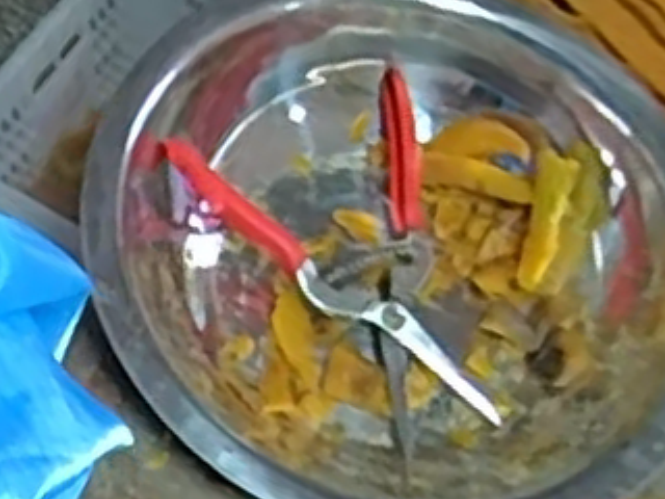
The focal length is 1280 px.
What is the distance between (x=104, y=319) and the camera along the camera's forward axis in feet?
1.66

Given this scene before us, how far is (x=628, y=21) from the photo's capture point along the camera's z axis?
63.2cm

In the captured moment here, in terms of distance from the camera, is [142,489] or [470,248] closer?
[142,489]

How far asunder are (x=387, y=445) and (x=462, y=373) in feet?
0.17

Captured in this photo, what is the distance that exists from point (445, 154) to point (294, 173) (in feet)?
0.25

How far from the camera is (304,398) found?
1.898 ft

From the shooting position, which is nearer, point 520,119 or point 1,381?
point 1,381

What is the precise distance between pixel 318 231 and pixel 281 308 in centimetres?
5.0

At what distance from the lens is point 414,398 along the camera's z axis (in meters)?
0.60

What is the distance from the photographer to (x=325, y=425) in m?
0.58

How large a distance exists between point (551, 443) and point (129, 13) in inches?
34.31

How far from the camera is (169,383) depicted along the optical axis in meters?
0.50

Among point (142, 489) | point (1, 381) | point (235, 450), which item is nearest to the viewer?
point (1, 381)

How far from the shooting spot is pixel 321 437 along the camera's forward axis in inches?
22.87

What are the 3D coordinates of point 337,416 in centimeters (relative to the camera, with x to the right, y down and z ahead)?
(0.2, 7.6, 58.5)

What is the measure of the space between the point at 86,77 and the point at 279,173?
0.73 m

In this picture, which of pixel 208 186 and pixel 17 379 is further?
pixel 208 186

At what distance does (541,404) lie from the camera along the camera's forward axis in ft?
1.98

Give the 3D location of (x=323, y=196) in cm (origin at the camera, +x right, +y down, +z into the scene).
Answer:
(-0.5, -2.7, 64.6)

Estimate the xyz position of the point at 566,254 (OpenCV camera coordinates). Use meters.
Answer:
(0.112, 0.002, 0.630)

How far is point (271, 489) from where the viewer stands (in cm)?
49.2

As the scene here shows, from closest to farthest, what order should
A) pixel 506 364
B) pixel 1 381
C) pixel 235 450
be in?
pixel 1 381 → pixel 235 450 → pixel 506 364

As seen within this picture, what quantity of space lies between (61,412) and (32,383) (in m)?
0.01
